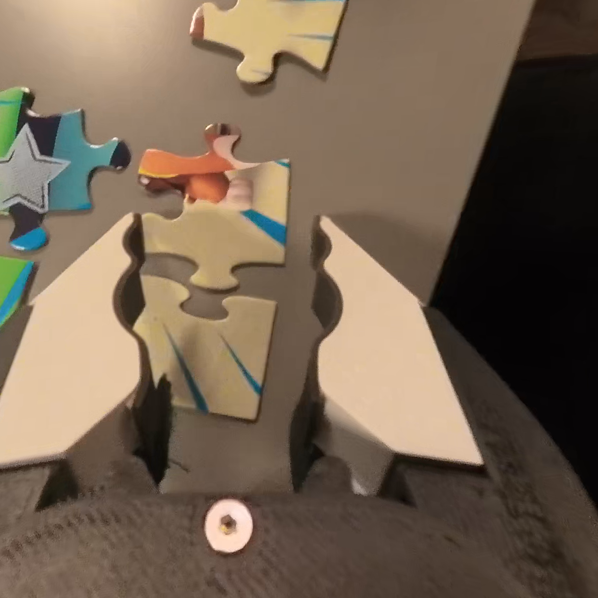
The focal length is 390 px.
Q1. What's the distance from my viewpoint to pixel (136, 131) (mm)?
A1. around 145 millimeters

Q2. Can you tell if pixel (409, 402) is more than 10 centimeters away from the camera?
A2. no

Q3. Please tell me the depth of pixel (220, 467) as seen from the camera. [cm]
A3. around 14.7 centimeters

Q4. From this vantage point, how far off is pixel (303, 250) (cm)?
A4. around 15.4 centimeters

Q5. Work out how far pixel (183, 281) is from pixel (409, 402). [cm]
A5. around 9.8 centimeters

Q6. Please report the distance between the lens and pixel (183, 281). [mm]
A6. around 147 millimeters

